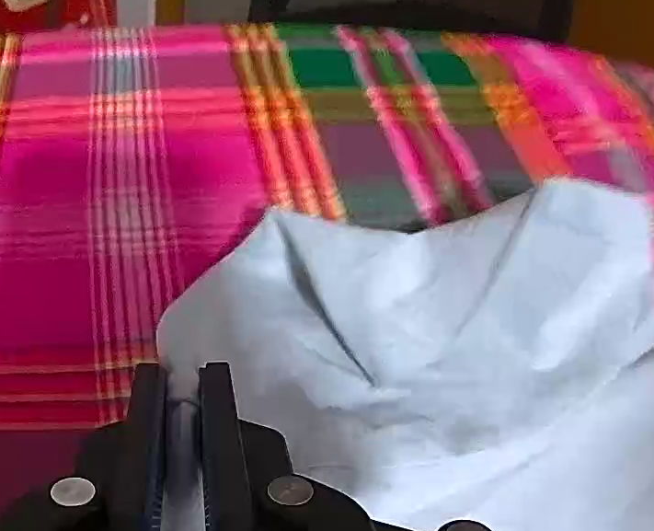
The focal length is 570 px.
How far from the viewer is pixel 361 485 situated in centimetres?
15.3

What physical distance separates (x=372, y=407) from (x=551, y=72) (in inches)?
11.08

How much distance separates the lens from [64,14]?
2.417ft

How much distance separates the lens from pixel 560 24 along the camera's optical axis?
64.2cm

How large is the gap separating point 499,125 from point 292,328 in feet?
0.612

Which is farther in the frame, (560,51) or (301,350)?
(560,51)

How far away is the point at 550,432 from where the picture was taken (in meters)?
0.187

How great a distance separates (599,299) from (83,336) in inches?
7.57

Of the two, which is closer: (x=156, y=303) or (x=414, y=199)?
(x=156, y=303)

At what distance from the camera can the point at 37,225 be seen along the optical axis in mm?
194

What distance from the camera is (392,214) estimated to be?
0.240m

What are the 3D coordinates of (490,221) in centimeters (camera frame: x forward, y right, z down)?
(20.5, 6.1, -1.5)

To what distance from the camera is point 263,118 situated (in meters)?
0.257

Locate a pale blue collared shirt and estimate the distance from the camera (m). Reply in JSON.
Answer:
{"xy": [513, 428], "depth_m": 0.181}

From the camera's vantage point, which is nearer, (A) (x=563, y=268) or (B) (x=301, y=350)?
(B) (x=301, y=350)

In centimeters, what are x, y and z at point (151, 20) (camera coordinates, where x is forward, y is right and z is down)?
(107.0, -35.1, -51.5)

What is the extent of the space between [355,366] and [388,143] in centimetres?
12.8

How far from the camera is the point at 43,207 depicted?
200 millimetres
